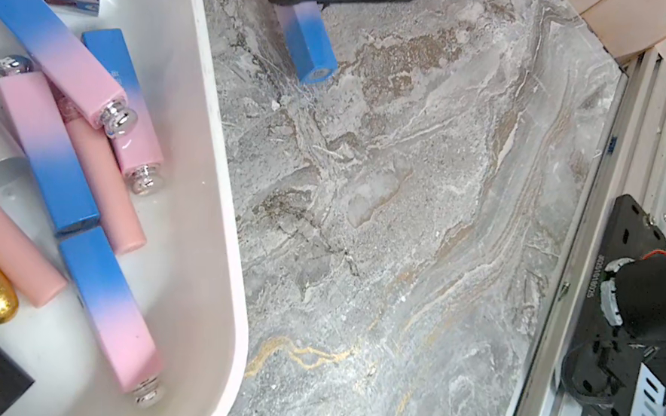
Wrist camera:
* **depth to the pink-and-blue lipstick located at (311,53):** 0.314 m
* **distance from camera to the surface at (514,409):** 0.356 m
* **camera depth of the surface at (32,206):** 0.240 m
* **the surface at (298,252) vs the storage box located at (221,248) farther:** the surface at (298,252)
